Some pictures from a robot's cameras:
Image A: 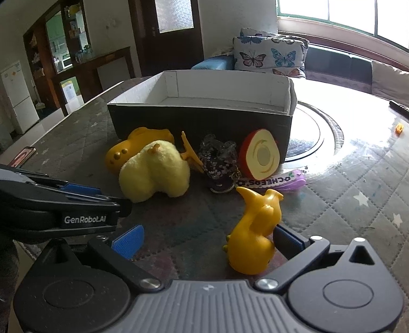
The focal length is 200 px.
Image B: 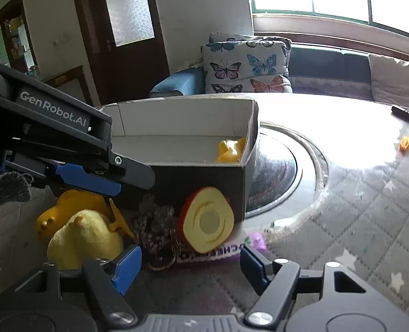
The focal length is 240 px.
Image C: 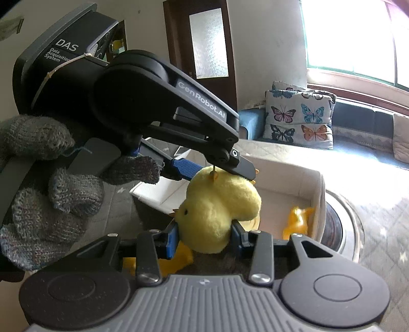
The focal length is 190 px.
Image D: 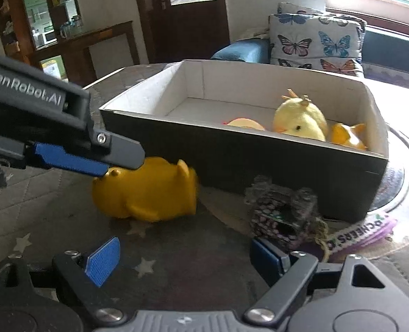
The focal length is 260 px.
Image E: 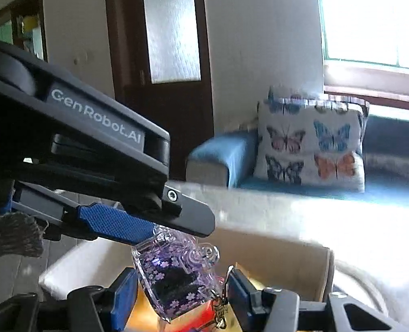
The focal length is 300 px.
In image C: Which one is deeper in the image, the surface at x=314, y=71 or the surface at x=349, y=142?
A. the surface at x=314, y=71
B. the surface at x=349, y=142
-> A.
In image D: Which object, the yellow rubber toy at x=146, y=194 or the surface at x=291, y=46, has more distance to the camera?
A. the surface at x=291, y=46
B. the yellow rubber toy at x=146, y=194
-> A.
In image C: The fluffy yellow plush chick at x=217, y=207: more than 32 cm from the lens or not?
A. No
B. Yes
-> A.
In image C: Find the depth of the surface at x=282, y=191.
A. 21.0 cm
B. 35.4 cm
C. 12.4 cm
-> B.
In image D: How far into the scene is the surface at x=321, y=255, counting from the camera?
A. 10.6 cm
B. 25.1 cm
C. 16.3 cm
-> C.
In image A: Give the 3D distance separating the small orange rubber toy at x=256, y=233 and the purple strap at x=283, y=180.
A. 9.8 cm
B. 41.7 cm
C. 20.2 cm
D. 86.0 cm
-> A.
